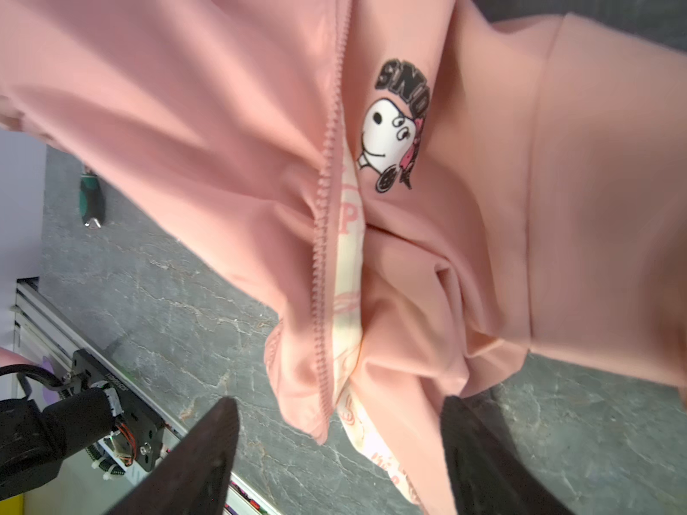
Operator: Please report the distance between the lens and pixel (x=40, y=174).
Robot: 0.453 m
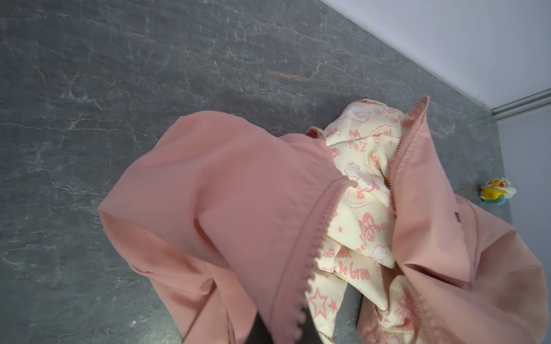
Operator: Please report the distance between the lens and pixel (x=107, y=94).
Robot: 0.215 m
